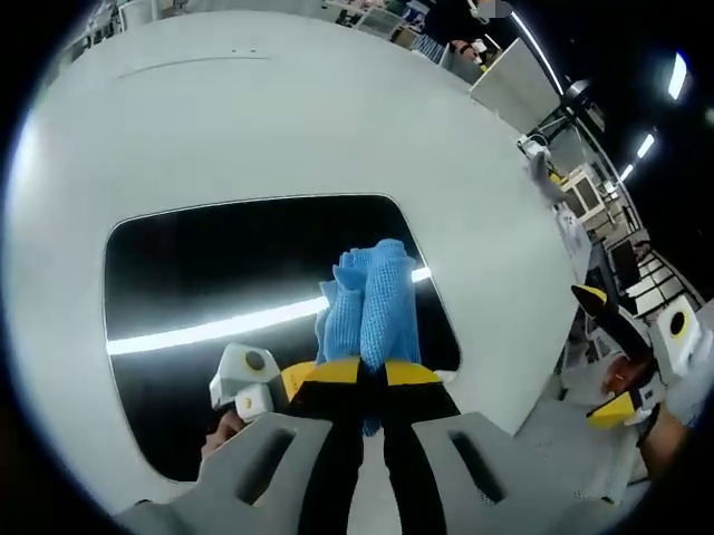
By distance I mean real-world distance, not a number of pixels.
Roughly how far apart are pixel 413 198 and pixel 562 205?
652mm

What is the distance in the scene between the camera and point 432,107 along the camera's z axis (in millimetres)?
408

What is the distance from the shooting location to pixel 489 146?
0.47 meters

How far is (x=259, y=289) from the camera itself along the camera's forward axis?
125 mm

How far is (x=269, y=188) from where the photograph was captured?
0.509ft

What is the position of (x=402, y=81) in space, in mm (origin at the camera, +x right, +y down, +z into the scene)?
(83, -422, 424)

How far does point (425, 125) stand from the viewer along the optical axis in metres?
0.34

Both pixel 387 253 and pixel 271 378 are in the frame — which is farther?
pixel 387 253

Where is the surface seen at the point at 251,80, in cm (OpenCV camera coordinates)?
(-14.4, -23.1, 20.3)

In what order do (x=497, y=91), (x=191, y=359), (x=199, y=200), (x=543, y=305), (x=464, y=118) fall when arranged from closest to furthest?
1. (x=191, y=359)
2. (x=199, y=200)
3. (x=543, y=305)
4. (x=464, y=118)
5. (x=497, y=91)

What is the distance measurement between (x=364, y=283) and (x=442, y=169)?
22.4 cm

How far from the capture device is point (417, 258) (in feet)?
0.62

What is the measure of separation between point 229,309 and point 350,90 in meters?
0.34

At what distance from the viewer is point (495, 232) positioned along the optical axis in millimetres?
285

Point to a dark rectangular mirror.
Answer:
[201, 279]

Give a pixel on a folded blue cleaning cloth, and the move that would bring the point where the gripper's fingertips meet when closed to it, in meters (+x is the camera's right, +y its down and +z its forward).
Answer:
(372,301), offset (0.006, -0.030, 0.005)

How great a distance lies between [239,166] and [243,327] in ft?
0.39

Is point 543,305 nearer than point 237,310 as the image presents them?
No

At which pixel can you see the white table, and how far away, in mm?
[279,123], 189 mm

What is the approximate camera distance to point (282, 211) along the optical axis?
0.497 ft
